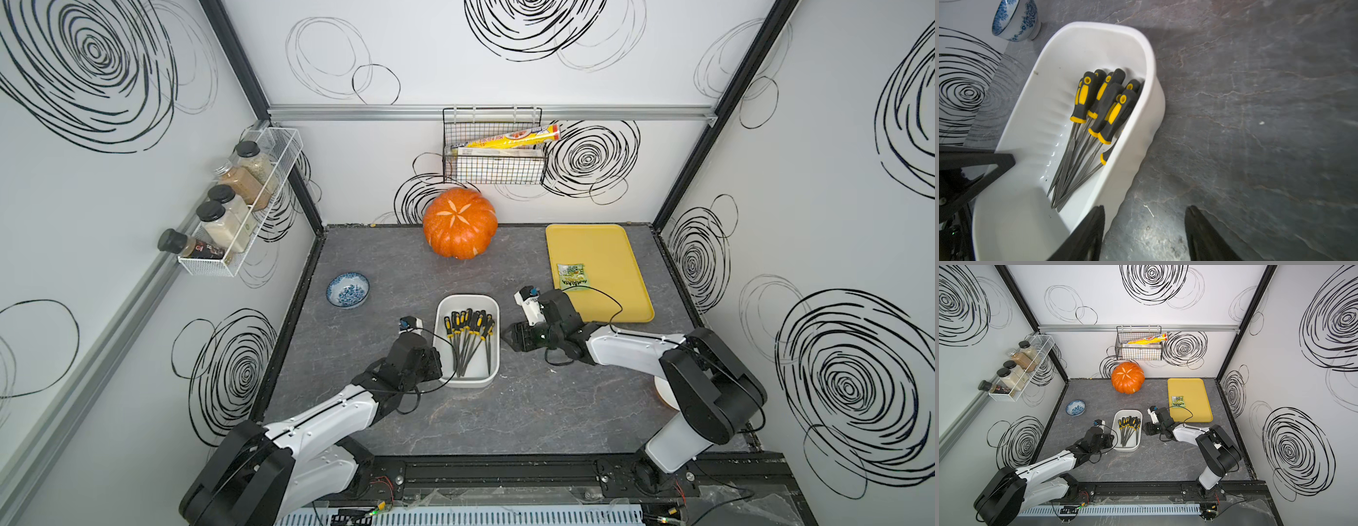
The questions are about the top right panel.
measured depth of the files located at 1111,106 (m) ... 0.15
TCP vertical move in camera frame for the files located at 1111,106 ... up
the files located at 1111,106 sideways distance from gripper (m) ... left 0.03
